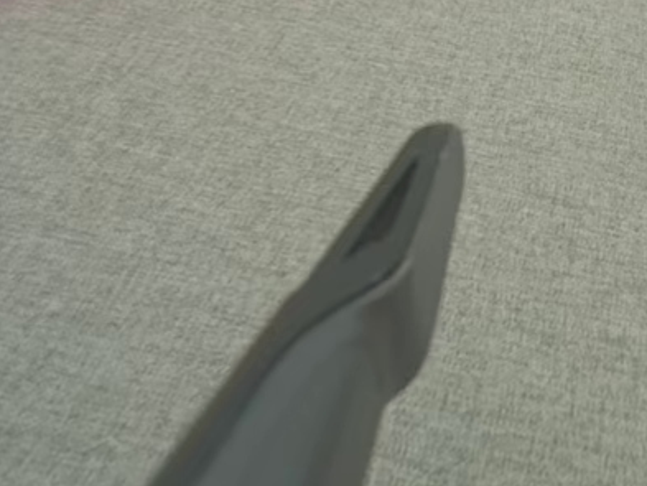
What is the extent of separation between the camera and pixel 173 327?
0.193 meters

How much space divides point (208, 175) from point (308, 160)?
24 millimetres

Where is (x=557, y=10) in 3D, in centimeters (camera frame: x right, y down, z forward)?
(7.4, -7.6, 25.2)

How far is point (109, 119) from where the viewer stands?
0.233 meters

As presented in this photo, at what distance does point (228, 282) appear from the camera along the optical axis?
198 millimetres

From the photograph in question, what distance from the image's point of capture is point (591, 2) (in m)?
0.256

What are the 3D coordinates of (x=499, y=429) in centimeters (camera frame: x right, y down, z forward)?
(3.6, 3.9, 17.0)

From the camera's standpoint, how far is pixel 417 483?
16.7 cm

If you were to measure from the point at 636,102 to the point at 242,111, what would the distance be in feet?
0.364

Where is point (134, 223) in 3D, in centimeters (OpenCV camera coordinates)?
(-4.2, -0.6, 21.1)

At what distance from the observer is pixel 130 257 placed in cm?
20.5

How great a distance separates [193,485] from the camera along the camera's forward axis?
0.236 feet

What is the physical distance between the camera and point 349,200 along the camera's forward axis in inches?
8.22

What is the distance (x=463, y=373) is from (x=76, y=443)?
0.074m

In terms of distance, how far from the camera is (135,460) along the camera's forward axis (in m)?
0.178

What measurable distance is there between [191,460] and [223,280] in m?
0.125
